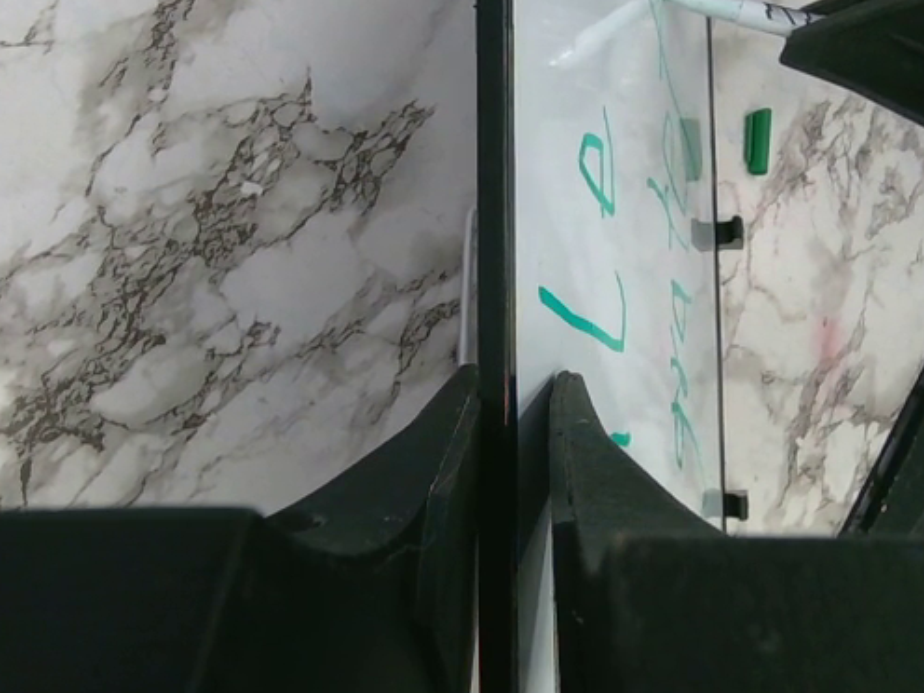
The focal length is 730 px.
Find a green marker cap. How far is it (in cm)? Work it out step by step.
Location: (759, 120)
Endpoints: (758, 110), (758, 174)
Size in the image = 174 - 110 = 64 px
Physical size ≈ 4.0 cm
Distance from the camera = focal length × physical size / size in the image = 730 × 4.0 / 64 = 45.6 cm
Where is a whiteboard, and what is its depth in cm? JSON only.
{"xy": [615, 190], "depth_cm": 19.6}
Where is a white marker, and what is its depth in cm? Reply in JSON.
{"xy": [764, 17], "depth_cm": 26.9}
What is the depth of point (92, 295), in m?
0.259
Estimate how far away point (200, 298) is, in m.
0.278
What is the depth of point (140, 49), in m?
0.271
